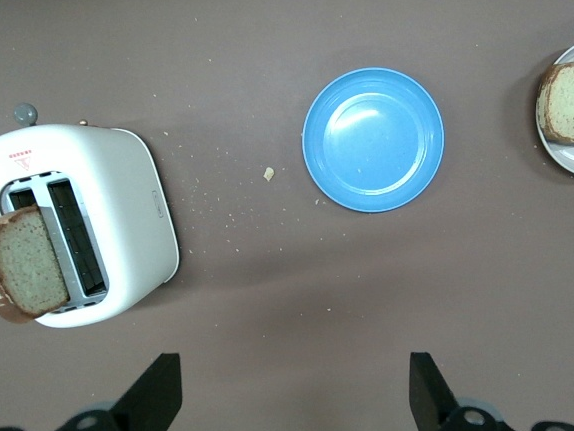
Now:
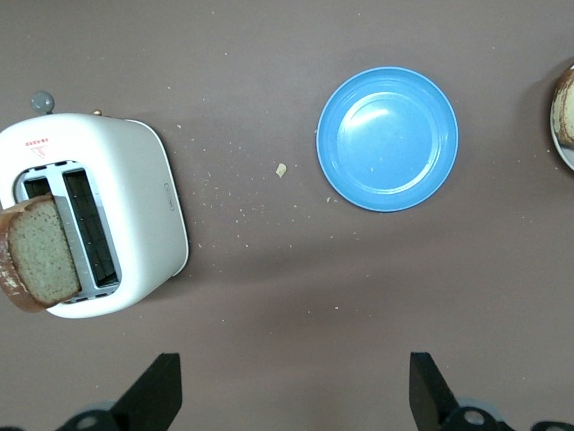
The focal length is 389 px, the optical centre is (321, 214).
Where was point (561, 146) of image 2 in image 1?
[547, 141]
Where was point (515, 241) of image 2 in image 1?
[505, 238]
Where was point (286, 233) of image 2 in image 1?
[276, 236]
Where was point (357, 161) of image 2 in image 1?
[344, 162]
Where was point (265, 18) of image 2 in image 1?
[248, 23]
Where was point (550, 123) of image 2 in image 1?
[536, 119]
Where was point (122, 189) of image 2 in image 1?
[107, 198]
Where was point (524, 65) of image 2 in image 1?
[508, 62]
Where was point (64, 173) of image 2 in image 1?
[49, 184]
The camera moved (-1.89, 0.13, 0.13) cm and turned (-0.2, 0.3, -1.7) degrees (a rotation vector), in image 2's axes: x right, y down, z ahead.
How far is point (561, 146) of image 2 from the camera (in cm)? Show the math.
Match in image 1: (547, 141)
Lens distortion: small
Without the rotation = (547, 141) rotated by (0.2, -0.3, 1.7) degrees = (547, 147)
Shift in x = 547 − 561 = -14 px
Pixels from centre = 547 − 321 = 226 px
Depth = (focal length × move right − pixels from centre × move ahead) ÷ shift = (389 × (-1.89) − 226 × 0.13) ÷ (-14) = (-735.21 − 29.38) ÷ (-14) = -764.59 ÷ (-14) = 54.6 cm
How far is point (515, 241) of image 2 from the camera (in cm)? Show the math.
Match in image 1: (505, 238)
Lens distortion: small
Without the rotation = (505, 238) rotated by (0.2, -0.3, 1.7) degrees = (502, 242)
Shift in x = 502 − 515 = -13 px
Pixels from centre = 502 − 321 = 181 px
Depth = (focal length × move right − pixels from centre × move ahead) ÷ shift = (389 × (-1.89) − 181 × 0.13) ÷ (-13) = (-735.21 − 23.53) ÷ (-13) = -758.74 ÷ (-13) = 58.4 cm
